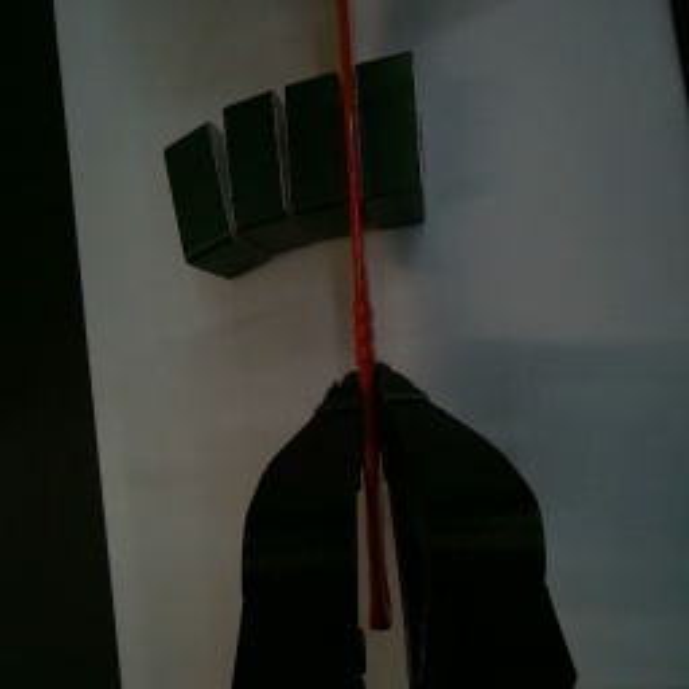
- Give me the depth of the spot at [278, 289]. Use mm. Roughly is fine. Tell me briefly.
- I'd estimate 190 millimeters.
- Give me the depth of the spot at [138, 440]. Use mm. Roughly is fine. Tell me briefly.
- I'd estimate 205 millimeters.
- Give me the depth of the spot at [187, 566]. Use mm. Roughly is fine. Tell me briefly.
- I'd estimate 199 millimeters.
